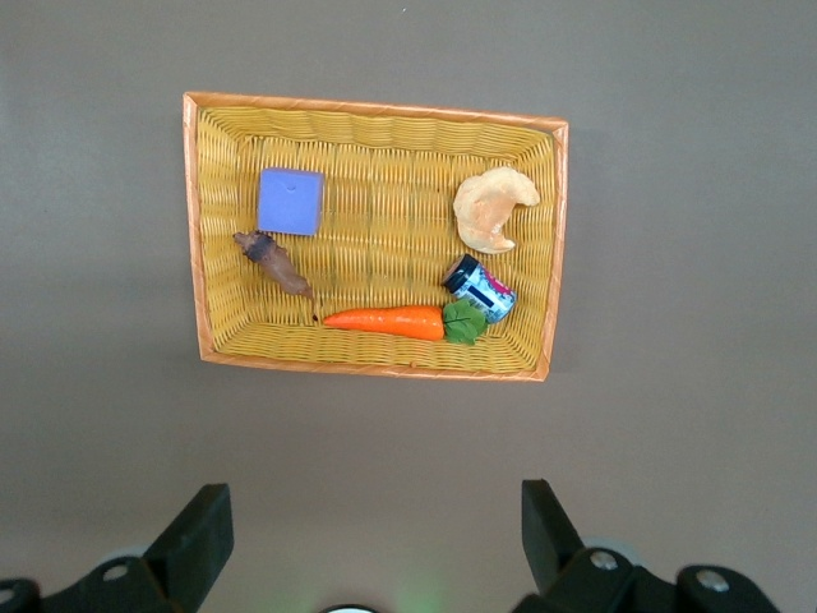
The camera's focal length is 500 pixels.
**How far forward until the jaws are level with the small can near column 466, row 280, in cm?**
39.7 centimeters

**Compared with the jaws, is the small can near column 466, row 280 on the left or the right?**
Right

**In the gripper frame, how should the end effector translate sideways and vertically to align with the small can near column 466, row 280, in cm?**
7.6 centimeters to the right / 4.6 centimeters up

